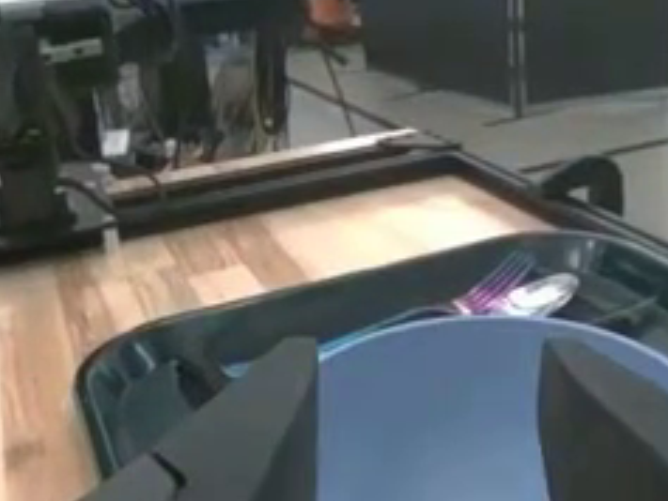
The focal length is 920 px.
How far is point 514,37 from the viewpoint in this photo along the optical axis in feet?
12.538

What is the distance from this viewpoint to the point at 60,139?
2.317 ft

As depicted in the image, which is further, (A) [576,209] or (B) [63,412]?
(A) [576,209]

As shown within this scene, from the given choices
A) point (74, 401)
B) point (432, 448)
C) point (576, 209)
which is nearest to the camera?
point (432, 448)

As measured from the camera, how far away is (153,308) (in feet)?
2.079

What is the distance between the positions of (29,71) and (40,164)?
14.8 cm

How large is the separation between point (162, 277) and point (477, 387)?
37.3 centimetres

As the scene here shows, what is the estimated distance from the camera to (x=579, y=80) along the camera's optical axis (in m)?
3.957

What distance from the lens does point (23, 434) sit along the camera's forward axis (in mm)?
485

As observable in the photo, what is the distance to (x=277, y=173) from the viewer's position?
34.67 inches

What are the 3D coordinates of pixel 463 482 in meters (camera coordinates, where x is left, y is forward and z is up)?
(-0.052, 0.364, -0.093)

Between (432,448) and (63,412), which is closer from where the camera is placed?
(432,448)

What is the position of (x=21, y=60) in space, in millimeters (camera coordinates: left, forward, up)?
(197, 568, 121)

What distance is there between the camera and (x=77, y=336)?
600mm

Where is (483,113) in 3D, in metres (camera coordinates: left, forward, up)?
(-0.669, 3.980, 0.612)

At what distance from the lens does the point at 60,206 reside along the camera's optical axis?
73.3 cm

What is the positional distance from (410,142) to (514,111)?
124.53 inches

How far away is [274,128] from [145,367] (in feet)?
3.663

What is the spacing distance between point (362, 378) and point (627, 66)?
3946 millimetres

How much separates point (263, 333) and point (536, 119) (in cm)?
349.7

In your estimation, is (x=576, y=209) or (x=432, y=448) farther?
(x=576, y=209)

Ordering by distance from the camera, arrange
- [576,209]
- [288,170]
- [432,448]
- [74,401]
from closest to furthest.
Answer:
[432,448] → [74,401] → [576,209] → [288,170]

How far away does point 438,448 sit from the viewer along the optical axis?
1.212ft
